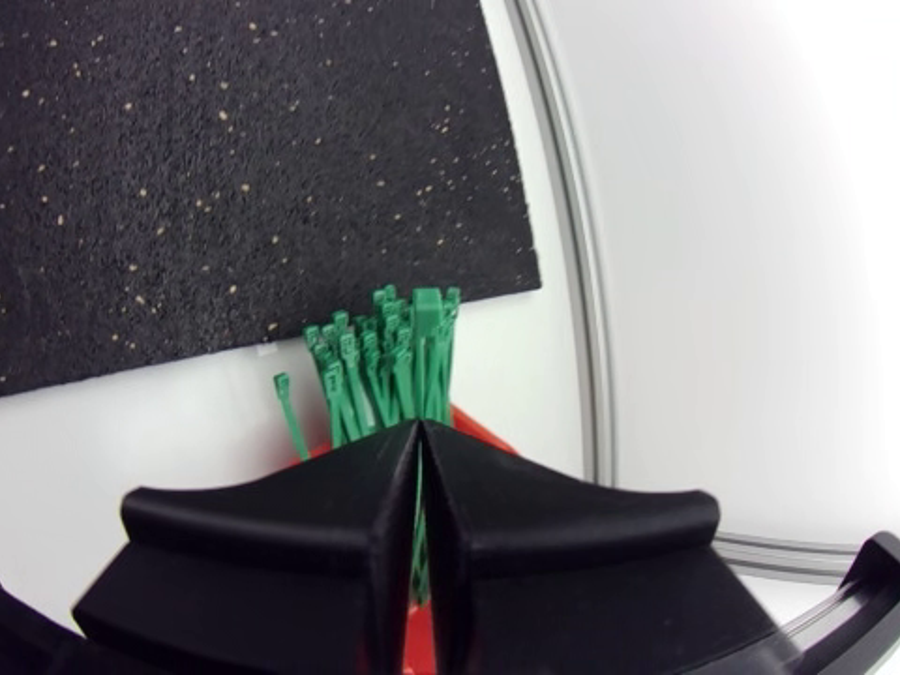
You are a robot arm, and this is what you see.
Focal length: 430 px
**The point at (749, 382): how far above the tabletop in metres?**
0.229 meters.

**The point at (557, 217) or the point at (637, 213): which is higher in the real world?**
The point at (637, 213).

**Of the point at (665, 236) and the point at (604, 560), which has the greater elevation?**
The point at (604, 560).

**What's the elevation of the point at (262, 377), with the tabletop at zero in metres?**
0.000 meters.

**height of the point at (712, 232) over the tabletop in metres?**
0.192 meters.

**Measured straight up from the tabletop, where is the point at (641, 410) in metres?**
0.073 meters.

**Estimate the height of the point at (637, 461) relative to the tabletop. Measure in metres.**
0.065 meters.

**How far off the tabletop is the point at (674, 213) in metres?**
0.146 meters.

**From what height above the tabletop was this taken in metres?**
0.296 meters.

